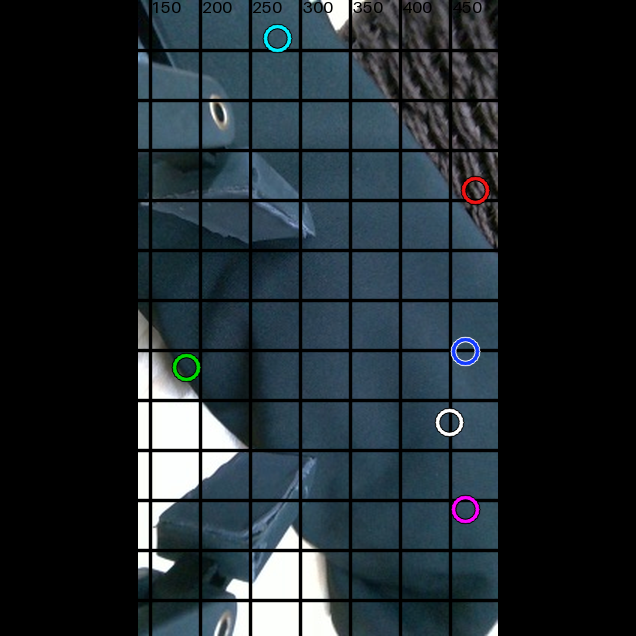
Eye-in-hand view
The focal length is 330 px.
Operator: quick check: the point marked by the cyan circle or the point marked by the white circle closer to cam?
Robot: The point marked by the cyan circle.
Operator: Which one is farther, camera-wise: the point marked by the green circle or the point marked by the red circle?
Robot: The point marked by the red circle.
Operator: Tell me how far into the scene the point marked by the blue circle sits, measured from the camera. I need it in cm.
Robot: Around 11.9 centimeters.
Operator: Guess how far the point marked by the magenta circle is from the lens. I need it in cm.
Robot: Around 13.9 centimeters.
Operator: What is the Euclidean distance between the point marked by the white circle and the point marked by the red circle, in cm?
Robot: Around 12.5 centimeters.
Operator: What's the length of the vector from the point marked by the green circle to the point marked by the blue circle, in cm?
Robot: Around 10.0 centimeters.
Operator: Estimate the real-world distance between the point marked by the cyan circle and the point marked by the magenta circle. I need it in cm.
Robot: Around 19.1 centimeters.
